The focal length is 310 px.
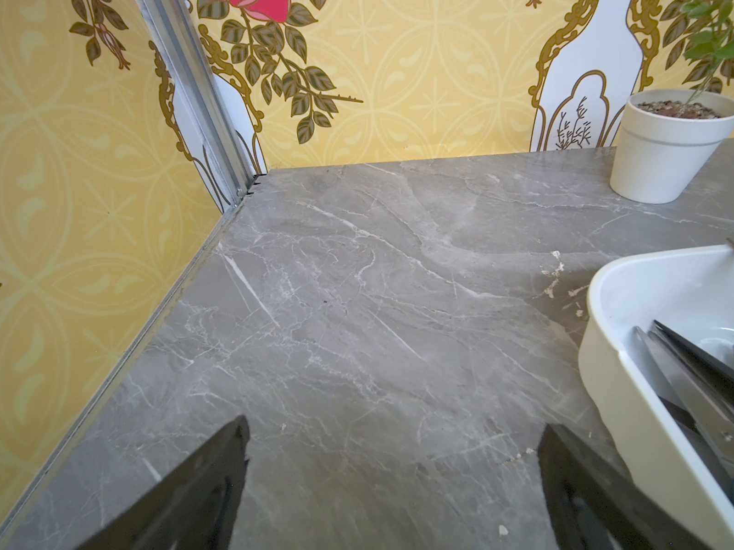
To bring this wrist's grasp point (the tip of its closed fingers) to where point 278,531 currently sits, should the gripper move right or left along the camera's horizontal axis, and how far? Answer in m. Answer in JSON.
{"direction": "left", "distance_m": 0.054}

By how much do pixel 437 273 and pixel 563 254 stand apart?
0.121 meters

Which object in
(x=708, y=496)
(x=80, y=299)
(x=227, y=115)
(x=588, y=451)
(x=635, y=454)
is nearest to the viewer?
(x=588, y=451)

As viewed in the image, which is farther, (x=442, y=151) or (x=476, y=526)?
(x=442, y=151)

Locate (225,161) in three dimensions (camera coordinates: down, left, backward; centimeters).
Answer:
(-16.5, 21.6, -48.6)

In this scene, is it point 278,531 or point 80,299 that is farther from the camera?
point 80,299

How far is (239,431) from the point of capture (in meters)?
0.096

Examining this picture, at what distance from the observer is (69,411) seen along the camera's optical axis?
28.3 centimetres

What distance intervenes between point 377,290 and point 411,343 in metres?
0.062

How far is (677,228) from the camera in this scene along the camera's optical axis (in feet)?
0.921

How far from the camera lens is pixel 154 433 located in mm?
224

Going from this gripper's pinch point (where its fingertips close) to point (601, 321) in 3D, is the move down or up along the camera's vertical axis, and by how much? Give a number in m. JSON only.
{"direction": "up", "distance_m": 0.025}

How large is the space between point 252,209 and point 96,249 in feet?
0.529

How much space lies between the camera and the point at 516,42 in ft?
1.232

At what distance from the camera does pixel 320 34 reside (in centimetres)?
39.1

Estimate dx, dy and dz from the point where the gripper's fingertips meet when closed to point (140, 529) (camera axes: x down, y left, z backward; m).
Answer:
(-0.003, 0.050, 0.034)

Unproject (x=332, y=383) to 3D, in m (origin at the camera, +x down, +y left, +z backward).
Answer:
(0.073, 0.024, -0.227)

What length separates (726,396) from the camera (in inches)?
6.33

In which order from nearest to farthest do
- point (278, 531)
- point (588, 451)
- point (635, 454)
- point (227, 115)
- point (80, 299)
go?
point (588, 451) < point (635, 454) < point (278, 531) < point (80, 299) < point (227, 115)

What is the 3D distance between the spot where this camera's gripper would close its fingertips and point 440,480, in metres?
0.105

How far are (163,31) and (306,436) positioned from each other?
462 mm

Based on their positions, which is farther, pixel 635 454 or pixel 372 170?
pixel 372 170

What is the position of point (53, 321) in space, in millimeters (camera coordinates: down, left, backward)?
(35, 257, -275)

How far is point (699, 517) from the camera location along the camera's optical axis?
10.9 cm

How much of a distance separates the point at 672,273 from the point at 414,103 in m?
0.361

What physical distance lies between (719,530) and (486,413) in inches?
4.16

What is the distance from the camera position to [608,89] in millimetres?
396
